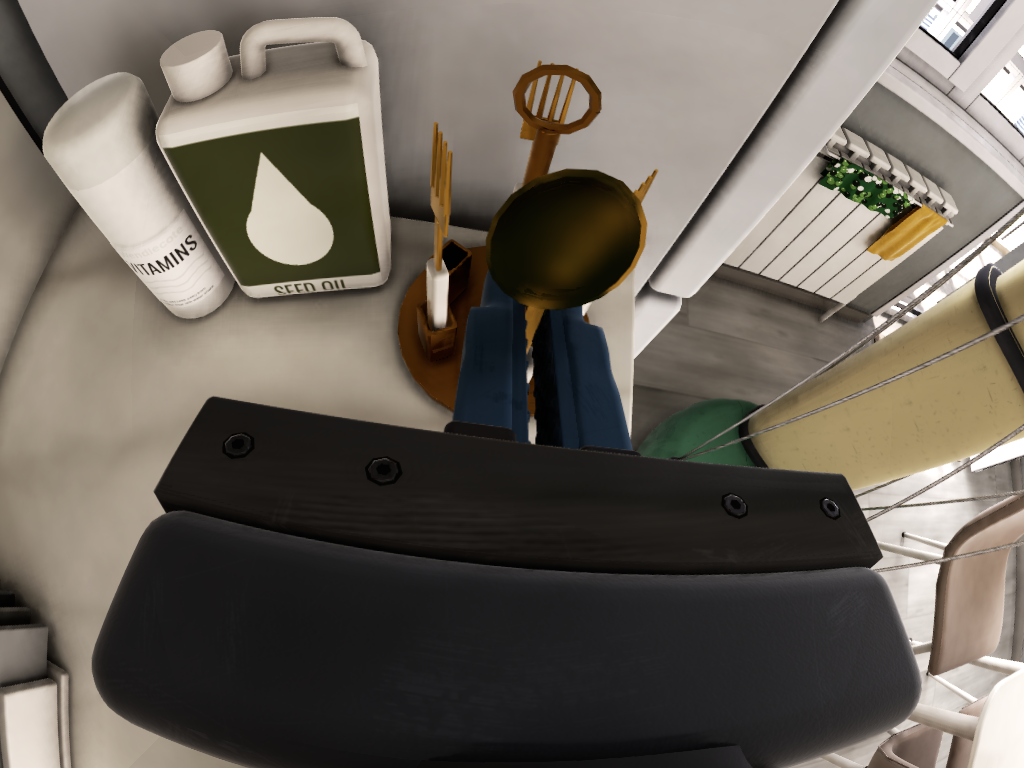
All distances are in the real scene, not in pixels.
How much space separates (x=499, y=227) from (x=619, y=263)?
0.027 meters

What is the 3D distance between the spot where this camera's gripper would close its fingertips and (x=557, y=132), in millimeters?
88

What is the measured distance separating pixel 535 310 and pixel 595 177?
0.175 ft

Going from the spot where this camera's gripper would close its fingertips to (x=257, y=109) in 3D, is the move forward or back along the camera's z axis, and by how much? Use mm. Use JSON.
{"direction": "forward", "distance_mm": 40}

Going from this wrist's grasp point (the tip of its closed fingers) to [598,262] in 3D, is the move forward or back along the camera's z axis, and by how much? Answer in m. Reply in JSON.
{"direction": "back", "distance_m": 0.045}

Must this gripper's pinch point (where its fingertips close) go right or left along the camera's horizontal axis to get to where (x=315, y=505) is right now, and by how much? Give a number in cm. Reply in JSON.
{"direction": "left", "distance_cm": 2.9}

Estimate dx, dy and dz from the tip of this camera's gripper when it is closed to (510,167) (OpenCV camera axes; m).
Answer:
(-0.006, -0.145, 0.211)

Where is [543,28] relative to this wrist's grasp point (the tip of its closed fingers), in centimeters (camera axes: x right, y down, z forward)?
(1.4, -18.9, 9.0)

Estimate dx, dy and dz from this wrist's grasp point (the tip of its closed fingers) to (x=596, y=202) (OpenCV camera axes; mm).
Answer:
(11, -6, -63)

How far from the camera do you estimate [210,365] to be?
12.92 inches

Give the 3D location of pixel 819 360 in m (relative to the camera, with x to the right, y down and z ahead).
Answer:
(1.133, -0.087, 1.538)

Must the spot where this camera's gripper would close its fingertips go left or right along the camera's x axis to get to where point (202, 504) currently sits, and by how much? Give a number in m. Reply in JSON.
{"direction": "left", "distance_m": 0.043}

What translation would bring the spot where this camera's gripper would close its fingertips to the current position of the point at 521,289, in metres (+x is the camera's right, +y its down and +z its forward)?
(-0.003, 0.006, -0.035)

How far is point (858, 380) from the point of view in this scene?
29.13 inches

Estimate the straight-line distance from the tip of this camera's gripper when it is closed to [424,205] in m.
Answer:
0.309

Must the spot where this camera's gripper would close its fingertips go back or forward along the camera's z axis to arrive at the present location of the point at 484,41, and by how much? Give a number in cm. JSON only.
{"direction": "forward", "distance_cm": 10.3}

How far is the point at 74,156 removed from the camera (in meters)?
0.159

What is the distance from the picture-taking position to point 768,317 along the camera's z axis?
1.560m

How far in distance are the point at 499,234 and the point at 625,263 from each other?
0.028 metres

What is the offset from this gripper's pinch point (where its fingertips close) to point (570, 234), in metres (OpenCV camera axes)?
(0.008, -0.004, -0.050)
